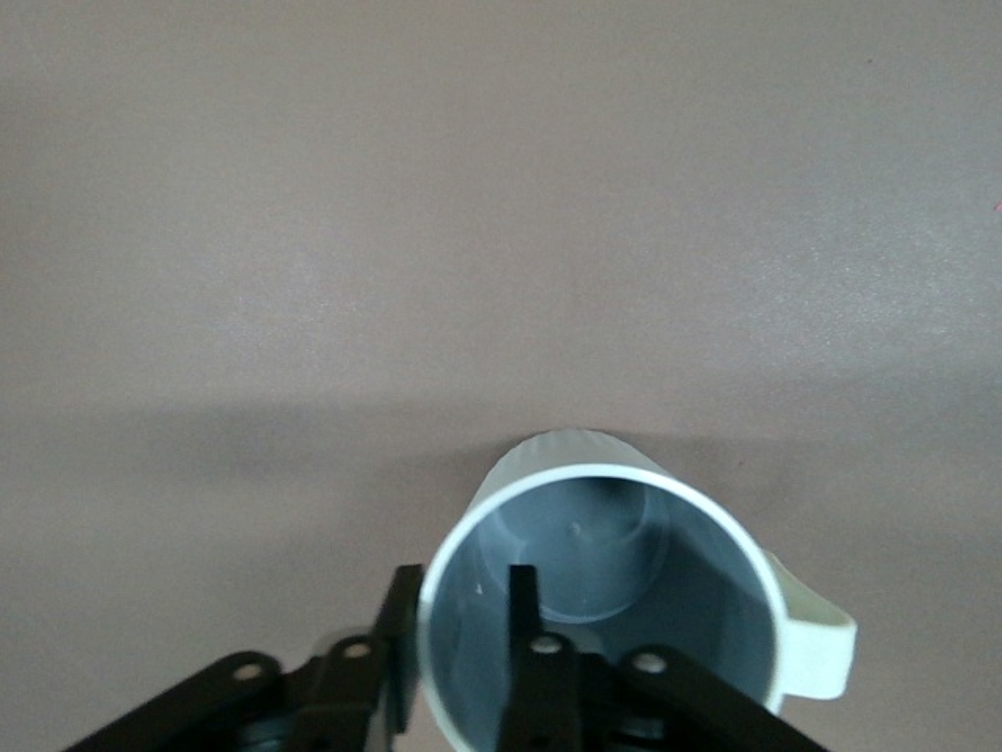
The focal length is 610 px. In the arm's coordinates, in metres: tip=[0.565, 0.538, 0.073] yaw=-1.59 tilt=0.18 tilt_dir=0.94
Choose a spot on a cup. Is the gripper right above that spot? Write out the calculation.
Cup: pixel (642, 560)
Where the gripper would land: (465, 599)
Gap right in the image ≈ 0.052 m
Gap up in the image ≈ -0.009 m (as if seen from straight overhead; perspective puts the point's pixel above the landing spot)
Image right, in the arm's axes = (cos(yaw), sin(yaw)) = (cos(-1.59), sin(-1.59)) = (-0.019, -1.000)
Image up, in the arm's axes = (-sin(yaw), cos(yaw)) = (1.000, -0.019)
Move = gap right × image right + gap up × image up = 0.052 × (-0.019, -1.000) + (-0.009) × (1.000, -0.019) = (-0.010, -0.052) m
Target = tip + move = (0.565, 0.538) + (-0.010, -0.052) = (0.555, 0.486) m
Distance to move = √((-0.010)² + (-0.052)²) = 0.053 m
Lined up (within 0.02 m)? 0.053 ≥ 0.02, so no
